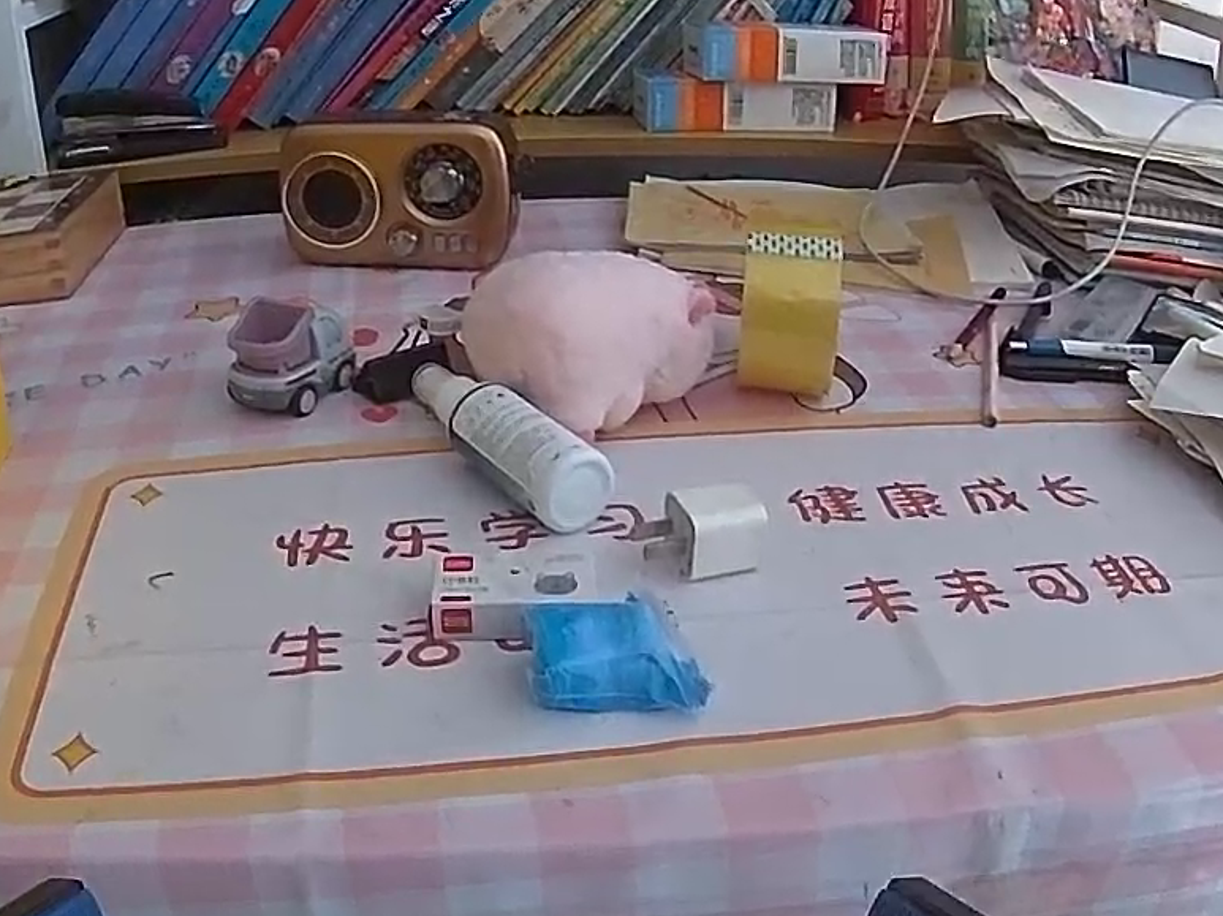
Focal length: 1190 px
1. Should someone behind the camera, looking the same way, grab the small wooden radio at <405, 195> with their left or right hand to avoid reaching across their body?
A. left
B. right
A
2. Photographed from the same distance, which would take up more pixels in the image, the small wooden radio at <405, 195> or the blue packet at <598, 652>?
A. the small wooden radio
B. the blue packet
A
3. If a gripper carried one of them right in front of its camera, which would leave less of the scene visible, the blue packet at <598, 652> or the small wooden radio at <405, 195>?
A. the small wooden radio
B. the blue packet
A
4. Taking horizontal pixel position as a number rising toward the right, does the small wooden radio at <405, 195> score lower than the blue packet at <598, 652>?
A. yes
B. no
A
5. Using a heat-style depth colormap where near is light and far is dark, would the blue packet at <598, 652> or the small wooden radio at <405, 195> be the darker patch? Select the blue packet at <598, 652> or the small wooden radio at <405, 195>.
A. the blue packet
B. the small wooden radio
B
